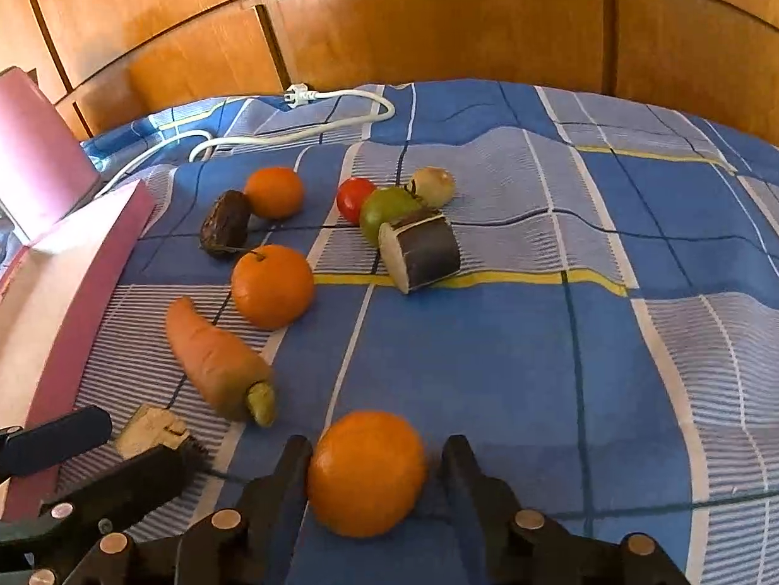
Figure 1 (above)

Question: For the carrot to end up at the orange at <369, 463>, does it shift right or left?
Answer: Right

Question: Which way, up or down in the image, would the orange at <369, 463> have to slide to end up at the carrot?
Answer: Up

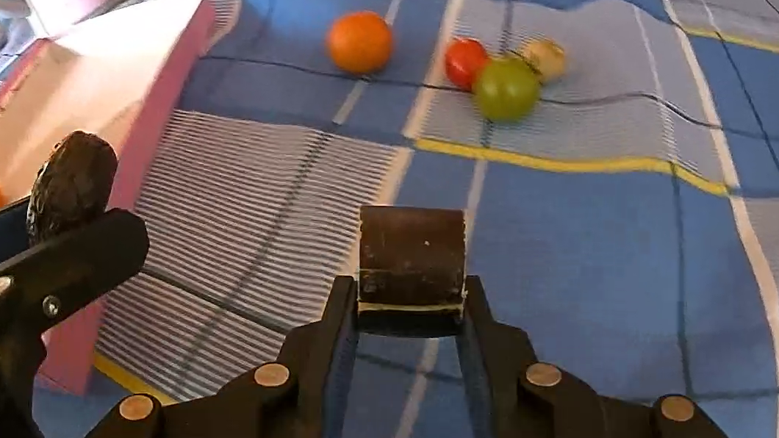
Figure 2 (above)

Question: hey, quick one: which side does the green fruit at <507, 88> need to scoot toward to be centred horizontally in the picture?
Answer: Left

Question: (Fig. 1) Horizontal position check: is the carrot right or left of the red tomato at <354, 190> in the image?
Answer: Left

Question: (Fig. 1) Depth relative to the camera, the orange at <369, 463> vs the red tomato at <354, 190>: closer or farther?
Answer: Closer

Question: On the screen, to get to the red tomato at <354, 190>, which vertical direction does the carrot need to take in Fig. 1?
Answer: Up

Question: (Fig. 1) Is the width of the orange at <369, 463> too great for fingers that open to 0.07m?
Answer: No

